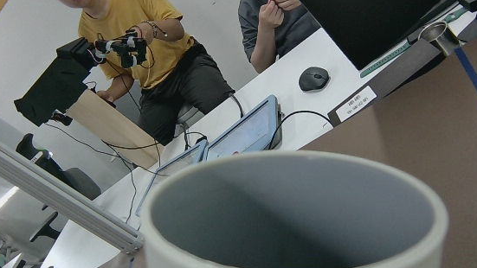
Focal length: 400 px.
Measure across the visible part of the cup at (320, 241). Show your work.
Real size ≈ 7.2 cm
Opposite edges: (145, 241), (443, 241)
Apparent size = 443 - 145 = 298 px
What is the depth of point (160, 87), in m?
1.956
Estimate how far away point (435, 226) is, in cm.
10.0
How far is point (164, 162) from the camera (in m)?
1.553
